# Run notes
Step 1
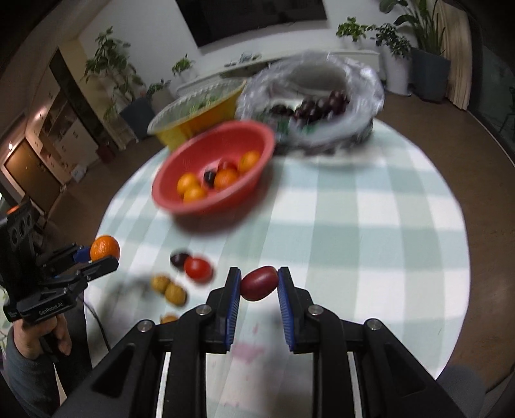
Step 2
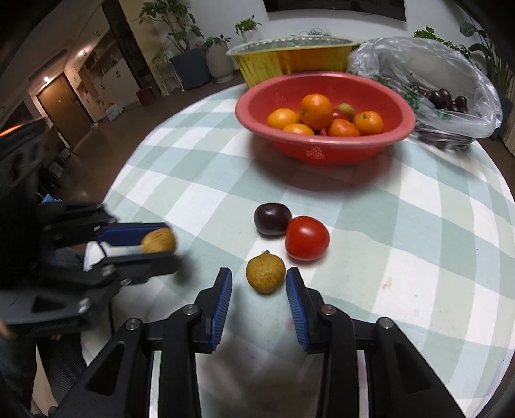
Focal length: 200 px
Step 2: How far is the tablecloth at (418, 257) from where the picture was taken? approximately 12.0 centimeters
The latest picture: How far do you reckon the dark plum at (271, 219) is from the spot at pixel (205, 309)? approximately 8.4 centimeters
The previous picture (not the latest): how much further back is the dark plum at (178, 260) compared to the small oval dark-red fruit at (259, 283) approximately 10.7 centimeters
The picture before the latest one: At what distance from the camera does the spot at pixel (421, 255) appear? approximately 15.8 centimeters
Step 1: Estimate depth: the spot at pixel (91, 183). approximately 217.0 centimeters
